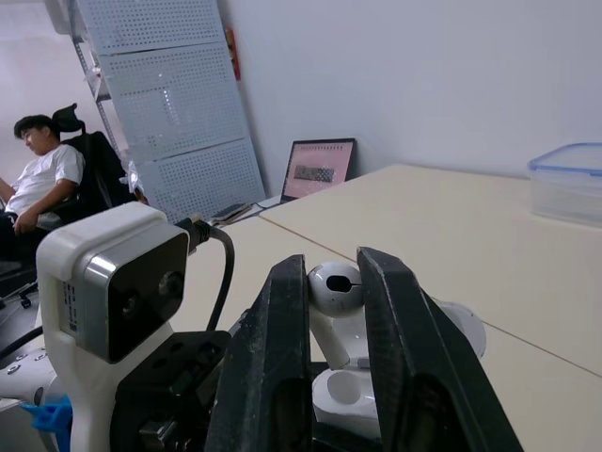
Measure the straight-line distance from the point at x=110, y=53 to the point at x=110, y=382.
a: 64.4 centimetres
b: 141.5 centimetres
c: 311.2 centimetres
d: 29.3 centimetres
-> b
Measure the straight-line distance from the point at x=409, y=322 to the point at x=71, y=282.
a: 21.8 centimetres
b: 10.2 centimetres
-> b
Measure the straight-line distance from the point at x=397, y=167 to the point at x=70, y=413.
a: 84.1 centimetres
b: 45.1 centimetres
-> a
